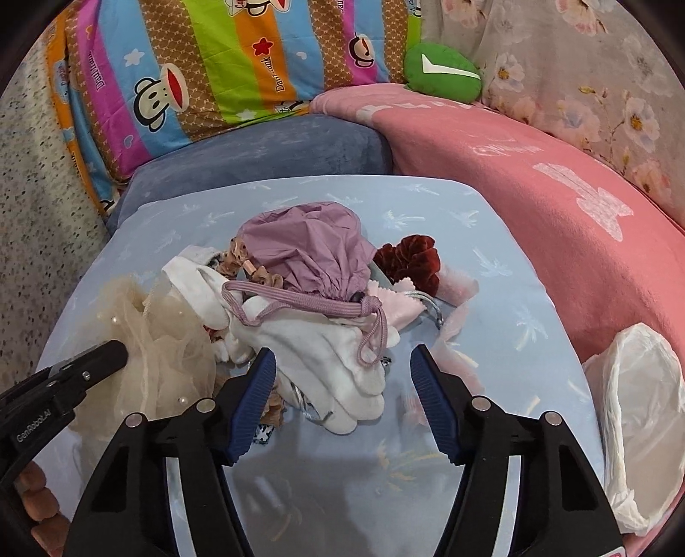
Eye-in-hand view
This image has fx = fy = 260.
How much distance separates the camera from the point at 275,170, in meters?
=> ~0.55 m
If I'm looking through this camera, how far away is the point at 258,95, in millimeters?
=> ~684 mm
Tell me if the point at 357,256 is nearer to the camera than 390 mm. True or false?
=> true
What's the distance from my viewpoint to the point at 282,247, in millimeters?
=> ~195 mm
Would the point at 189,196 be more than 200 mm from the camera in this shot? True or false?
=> true
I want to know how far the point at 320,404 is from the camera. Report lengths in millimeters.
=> ~160 mm
